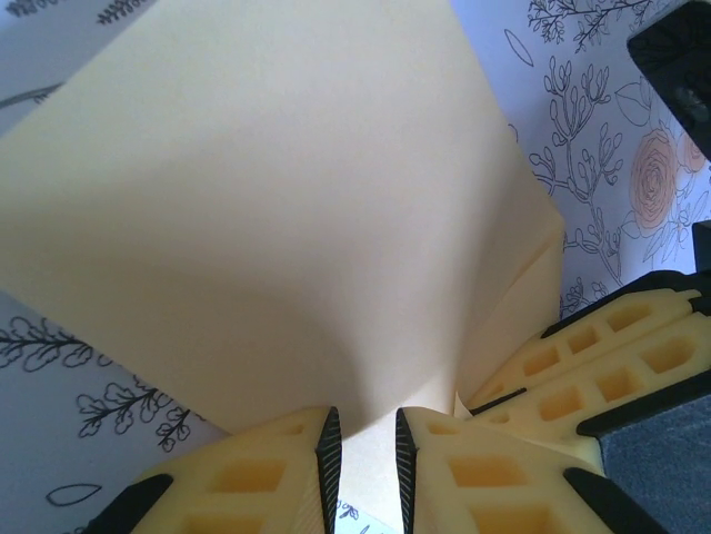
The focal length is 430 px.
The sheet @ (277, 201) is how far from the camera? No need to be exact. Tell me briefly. About 0.08m from the camera.
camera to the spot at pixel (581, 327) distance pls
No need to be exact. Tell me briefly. It's 0.12m away.
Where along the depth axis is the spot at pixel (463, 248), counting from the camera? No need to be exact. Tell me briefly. Close to 0.11m.
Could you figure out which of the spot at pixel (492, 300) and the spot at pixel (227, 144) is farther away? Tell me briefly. That's the spot at pixel (492, 300).
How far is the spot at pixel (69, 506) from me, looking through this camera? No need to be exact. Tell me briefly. Depth: 0.07m.
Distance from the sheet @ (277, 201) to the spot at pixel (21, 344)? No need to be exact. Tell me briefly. Looks like 0.05m.
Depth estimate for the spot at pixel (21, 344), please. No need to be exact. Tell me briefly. It's 0.06m away.
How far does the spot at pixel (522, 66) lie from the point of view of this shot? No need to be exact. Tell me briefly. The spot at pixel (522, 66) sits about 0.12m away.
